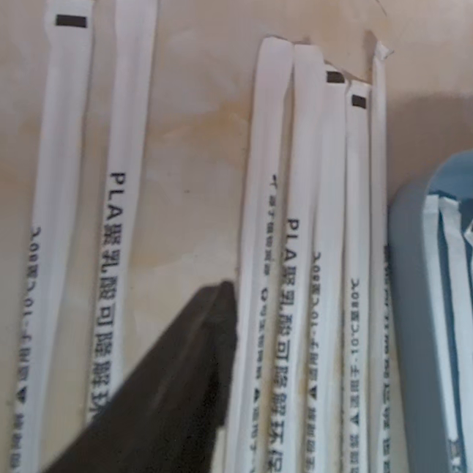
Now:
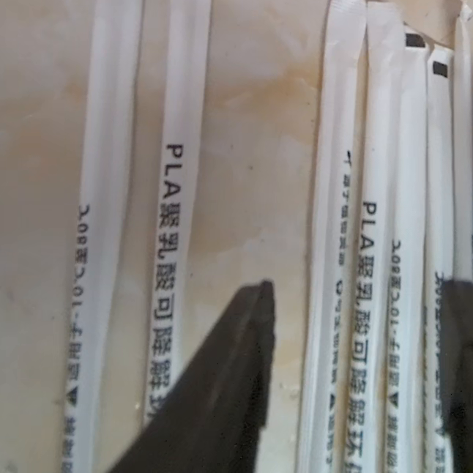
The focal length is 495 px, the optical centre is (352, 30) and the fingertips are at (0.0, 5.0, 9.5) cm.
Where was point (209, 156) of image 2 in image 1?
[148, 182]
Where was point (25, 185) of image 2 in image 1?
out of view
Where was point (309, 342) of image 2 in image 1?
[236, 343]
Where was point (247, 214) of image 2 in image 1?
[182, 232]
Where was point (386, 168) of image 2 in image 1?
[308, 189]
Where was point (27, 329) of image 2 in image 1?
out of view
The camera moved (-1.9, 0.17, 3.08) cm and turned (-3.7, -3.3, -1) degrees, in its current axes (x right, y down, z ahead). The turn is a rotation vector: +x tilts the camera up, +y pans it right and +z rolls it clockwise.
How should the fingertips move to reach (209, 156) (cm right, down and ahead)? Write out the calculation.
Same point in image 1: (148, 182)
Lens distortion: small
Without the rotation = (148, 182) rotated by (3.7, 3.3, 1) degrees = (182, 142)
Shift in x = 182 − 209 = -27 px
Pixels from centre = 182 − 352 = -170 px
Depth = (focal length × move right − pixels from centre × move ahead) ÷ shift = (495 × (-1.9) − (-170) × 3.08) ÷ (-27) = (-940.5 − (-523.6)) ÷ (-27) = -416.9 ÷ (-27) = 15.4 cm
Right of the camera ≈ -4.5 cm
Down from the camera ≈ 3.7 cm
From the fingertips = (right, down, depth) − fingertips = (-4.5, 3.7, 15.4) − (0.0, 5.0, 9.5) = (-4.5, -1.3, 5.9) cm
Is that point where the fingertips would close? no
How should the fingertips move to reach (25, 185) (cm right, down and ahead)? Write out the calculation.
Same point in image 1: out of view, so can't triangulate
Depth ≈ 13.4 cm
Right of the camera ≈ -8.9 cm
Down from the camera ≈ 3.9 cm
From the fingertips = (right, down, depth) − fingertips = (-8.9, 3.9, 13.4) − (0.0, 5.0, 9.5) = (-8.9, -1.1, 3.9) cm
Is that point where the fingertips would close? no
